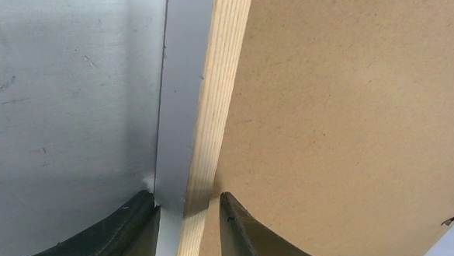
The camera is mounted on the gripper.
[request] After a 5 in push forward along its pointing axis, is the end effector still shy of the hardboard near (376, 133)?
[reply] No
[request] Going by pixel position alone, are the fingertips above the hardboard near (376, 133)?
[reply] No
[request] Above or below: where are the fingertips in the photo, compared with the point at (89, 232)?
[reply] Above
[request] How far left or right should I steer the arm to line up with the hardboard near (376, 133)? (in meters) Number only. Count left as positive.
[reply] -0.112
